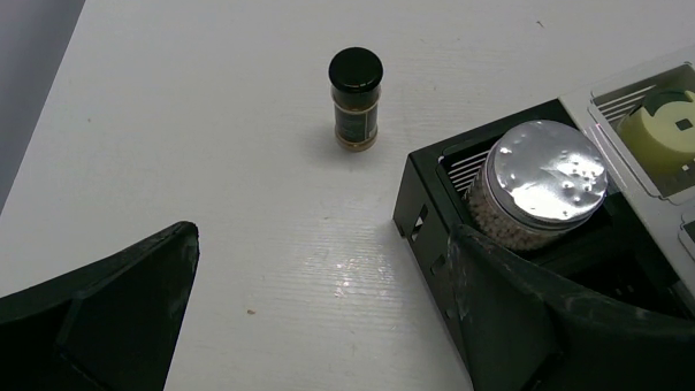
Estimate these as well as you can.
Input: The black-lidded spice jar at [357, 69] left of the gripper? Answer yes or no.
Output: no
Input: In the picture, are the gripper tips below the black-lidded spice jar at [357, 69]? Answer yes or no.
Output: yes
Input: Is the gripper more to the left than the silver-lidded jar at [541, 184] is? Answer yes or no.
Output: yes
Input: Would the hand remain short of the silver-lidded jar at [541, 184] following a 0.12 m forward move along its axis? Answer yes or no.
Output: no
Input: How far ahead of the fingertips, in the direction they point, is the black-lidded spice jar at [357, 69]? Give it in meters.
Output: 0.197
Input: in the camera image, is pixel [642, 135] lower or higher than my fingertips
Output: higher
